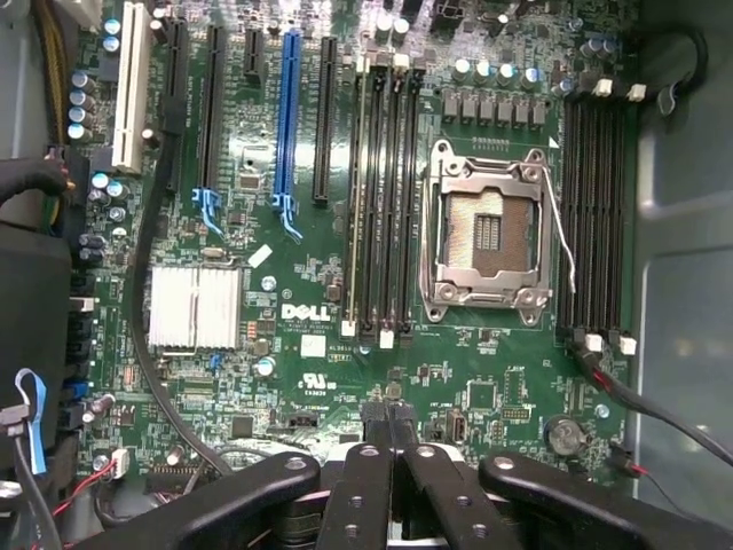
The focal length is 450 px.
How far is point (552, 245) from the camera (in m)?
0.260
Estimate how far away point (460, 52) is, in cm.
26.0
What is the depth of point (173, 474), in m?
0.237
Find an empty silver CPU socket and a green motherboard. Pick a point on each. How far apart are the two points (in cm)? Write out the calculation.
Empty silver CPU socket: at (487, 236), depth ≈ 25.7 cm
Green motherboard: at (310, 344), depth ≈ 24.8 cm
Difference in the image plane ≈ 11.6 cm
Depth difference = 25.7 − 24.8 = 0.9 cm
Straight-line distance = √(difference in the image plane² + depth difference²) = √(11.6² + 0.9²) = 11.6 cm
